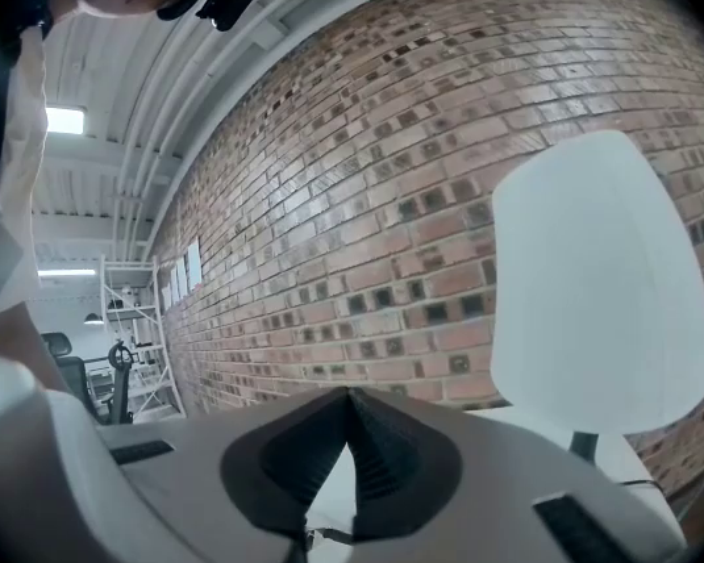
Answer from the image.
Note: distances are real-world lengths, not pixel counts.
Tell me how far it is between pixel 211,376 and pixel 396,257. Use a full sentence.
Answer:
Measured point to point, pixel 211,376 and pixel 396,257 are 48.6 inches apart.
depth of pixel 349,170
Use a full sentence.
Answer:
The z-distance from the camera to pixel 349,170 is 19.3 inches.
How much distance lies between pixel 176,254 and pixel 420,183, point to point? Use a full sentence.
Answer:
As the crow flies, pixel 176,254 to pixel 420,183 is 65.6 inches.
Is pixel 420,183 out past 24 inches from the camera? Yes or no?
Answer:
No.
Camera distance of pixel 211,376? Use a full sentence.
Answer:
Pixel 211,376 has a depth from the camera of 37.7 inches.
If I drew a straight line from pixel 349,170 to pixel 428,183, how long would it be? Use a full sentence.
Answer:
The real-world distance between pixel 349,170 and pixel 428,183 is approximately 8.5 inches.
is the camera less than 110 inches away from pixel 176,254
Yes or no?
Answer:
Yes.
